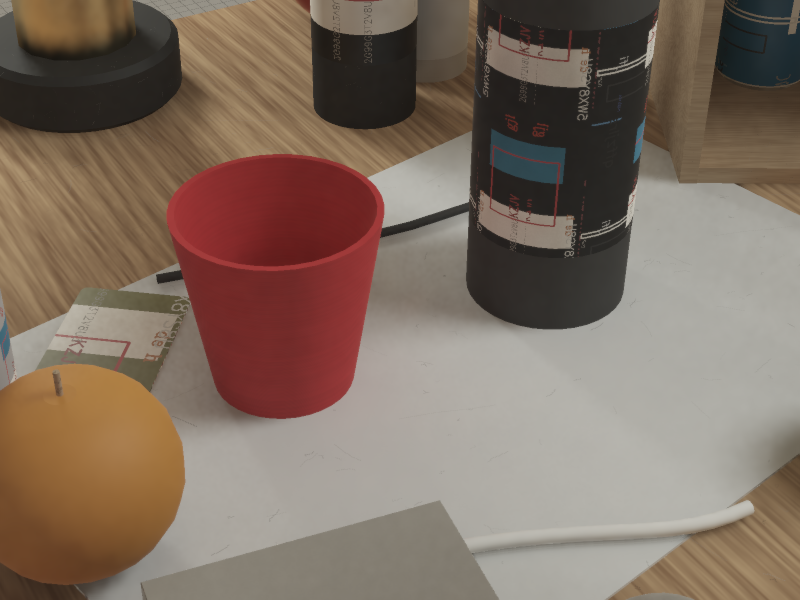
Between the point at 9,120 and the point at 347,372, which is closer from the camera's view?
the point at 347,372

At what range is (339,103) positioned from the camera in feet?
2.645

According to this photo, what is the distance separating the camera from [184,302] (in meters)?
0.672

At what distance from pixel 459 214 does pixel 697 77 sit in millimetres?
140

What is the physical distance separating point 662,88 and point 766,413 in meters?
0.263

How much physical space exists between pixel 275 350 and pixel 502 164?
0.428 feet

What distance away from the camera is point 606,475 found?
0.579m

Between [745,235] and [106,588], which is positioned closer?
[106,588]

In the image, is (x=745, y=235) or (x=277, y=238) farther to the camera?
(x=745, y=235)

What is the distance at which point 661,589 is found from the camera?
1.743ft

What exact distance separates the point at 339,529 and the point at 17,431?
0.116 metres

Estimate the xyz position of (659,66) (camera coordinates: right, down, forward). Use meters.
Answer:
(0.150, -0.135, 0.822)

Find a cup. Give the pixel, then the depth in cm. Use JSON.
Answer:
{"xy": [278, 312], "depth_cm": 56.0}

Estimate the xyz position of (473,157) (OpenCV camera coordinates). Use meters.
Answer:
(0.033, -0.064, 0.641)

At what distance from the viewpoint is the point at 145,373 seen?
628 mm

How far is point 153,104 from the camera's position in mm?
817

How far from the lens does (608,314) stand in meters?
0.668

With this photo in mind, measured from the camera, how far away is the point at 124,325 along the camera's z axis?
2.154 ft
